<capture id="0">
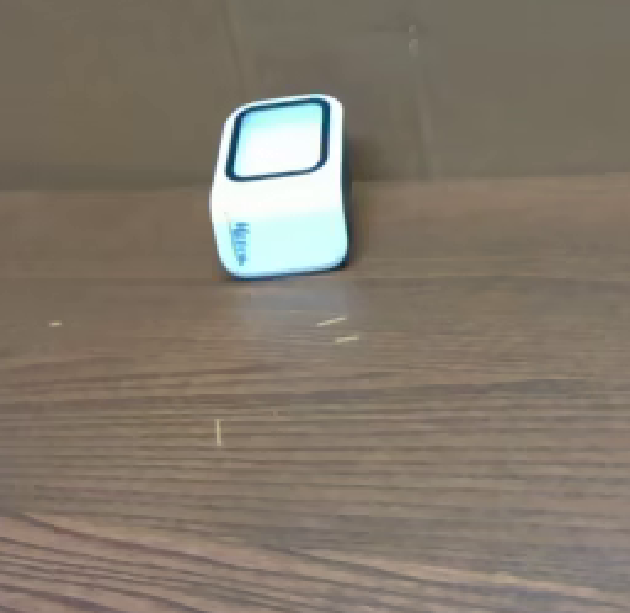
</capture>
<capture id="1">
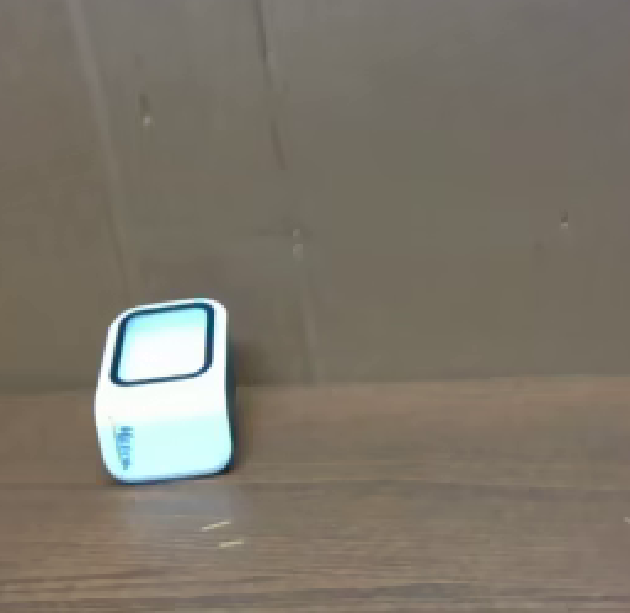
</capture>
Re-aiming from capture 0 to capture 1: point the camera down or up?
up
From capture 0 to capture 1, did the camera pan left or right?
right
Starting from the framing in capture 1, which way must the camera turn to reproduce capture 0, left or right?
left
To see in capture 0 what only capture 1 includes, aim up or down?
up
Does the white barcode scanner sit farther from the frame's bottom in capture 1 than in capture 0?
no
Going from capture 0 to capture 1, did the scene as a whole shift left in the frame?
yes
